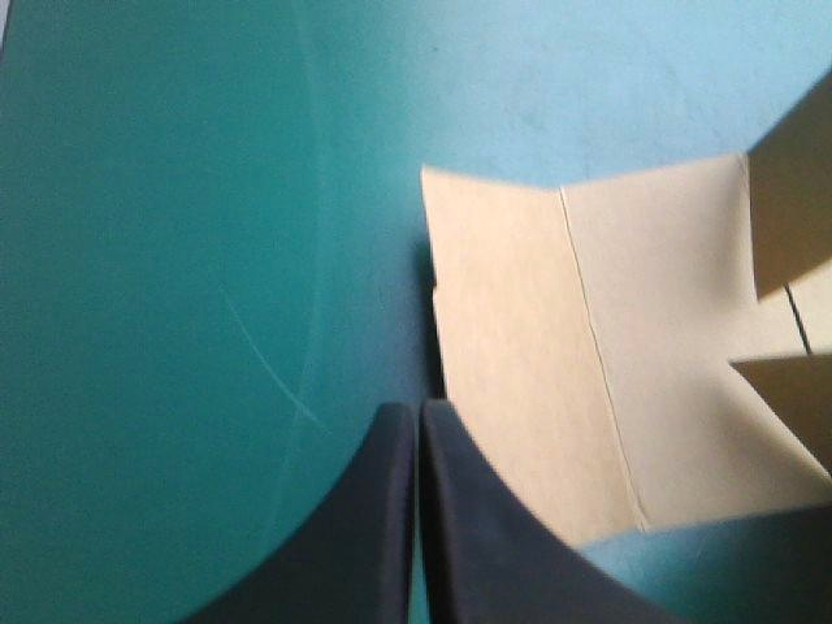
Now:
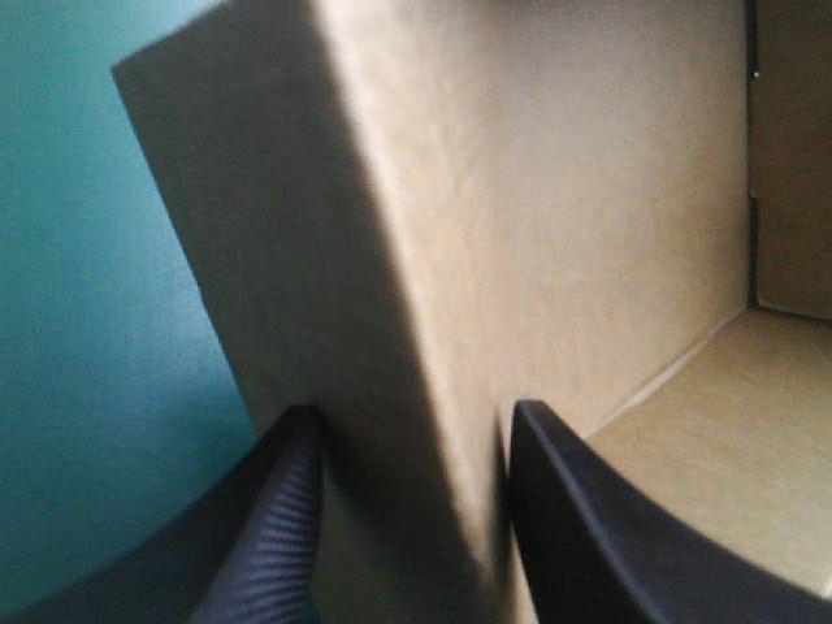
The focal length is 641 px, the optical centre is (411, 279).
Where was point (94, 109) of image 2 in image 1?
[414, 60]
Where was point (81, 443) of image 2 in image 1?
[401, 374]
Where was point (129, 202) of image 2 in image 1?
[443, 149]
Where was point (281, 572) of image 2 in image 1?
on the gripper
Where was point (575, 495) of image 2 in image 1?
on the gripper
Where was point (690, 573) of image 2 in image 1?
on the gripper
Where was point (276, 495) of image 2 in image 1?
on the gripper
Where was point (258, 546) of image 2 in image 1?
on the gripper
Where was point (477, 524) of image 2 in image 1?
moved
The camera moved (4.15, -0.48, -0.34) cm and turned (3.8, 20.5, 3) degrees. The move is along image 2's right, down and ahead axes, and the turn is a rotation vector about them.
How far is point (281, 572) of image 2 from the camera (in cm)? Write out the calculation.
Match in image 1: it moves with the camera, so can't triangulate
Estimated depth ≈ 8.8 cm
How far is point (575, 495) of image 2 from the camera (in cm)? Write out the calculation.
Match in image 1: it moves with the camera, so can't triangulate
Estimated depth ≈ 8.4 cm
